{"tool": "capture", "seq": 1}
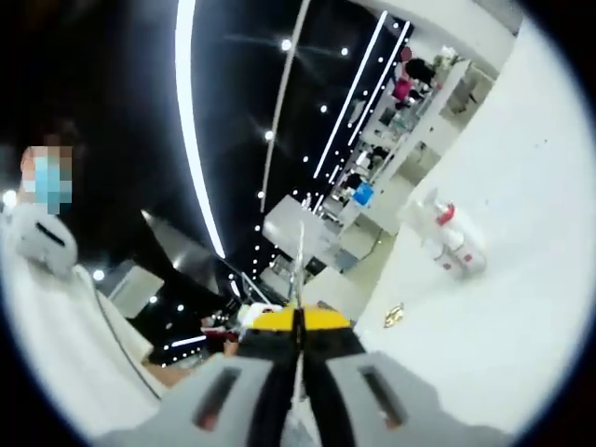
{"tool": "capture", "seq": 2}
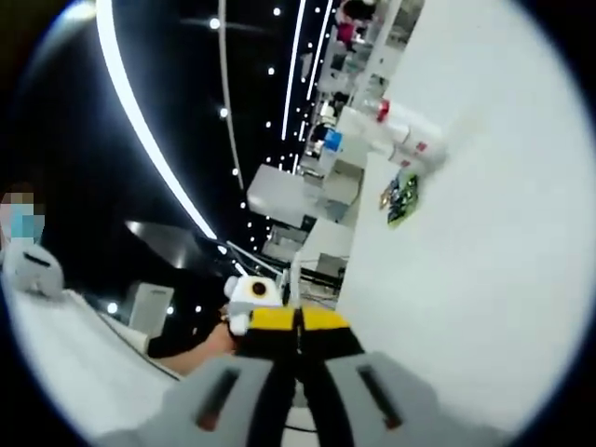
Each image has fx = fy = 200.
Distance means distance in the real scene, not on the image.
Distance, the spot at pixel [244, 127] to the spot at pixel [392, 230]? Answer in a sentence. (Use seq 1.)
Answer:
I get 2.8 m.
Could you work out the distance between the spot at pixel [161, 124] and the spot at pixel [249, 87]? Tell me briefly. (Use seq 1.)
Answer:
Around 1.3 m.
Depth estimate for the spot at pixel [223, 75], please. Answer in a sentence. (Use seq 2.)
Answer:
It's roughly 2.1 m from the lens.
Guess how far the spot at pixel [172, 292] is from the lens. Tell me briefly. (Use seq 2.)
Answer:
2.5 m from the camera.
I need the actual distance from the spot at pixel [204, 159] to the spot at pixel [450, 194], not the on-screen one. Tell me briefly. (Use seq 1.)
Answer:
Roughly 2.8 m.
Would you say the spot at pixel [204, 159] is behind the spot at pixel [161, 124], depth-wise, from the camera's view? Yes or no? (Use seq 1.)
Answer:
yes
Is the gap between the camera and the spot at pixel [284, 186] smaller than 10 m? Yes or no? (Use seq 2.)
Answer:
yes
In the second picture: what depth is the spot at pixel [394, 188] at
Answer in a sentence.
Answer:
The depth is 0.4 m.
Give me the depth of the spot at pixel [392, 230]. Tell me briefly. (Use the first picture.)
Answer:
Depth: 2.9 m.
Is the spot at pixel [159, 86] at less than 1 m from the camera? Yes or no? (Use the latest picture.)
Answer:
no
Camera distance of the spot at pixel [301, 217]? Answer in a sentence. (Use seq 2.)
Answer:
I'd estimate 4.9 m.
